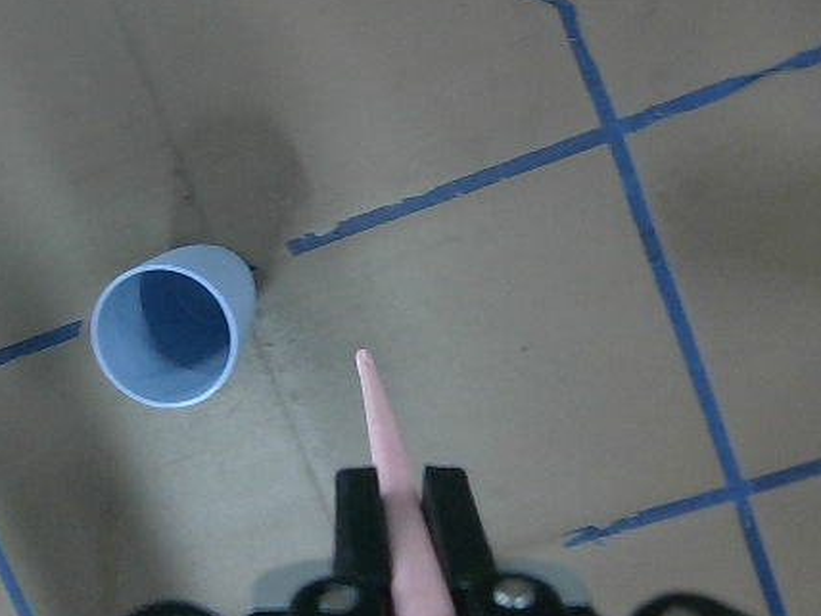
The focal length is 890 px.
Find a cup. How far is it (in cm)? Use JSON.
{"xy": [173, 319], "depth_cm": 55.5}
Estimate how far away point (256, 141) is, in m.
0.552
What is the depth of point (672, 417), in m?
0.550
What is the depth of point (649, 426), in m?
0.553
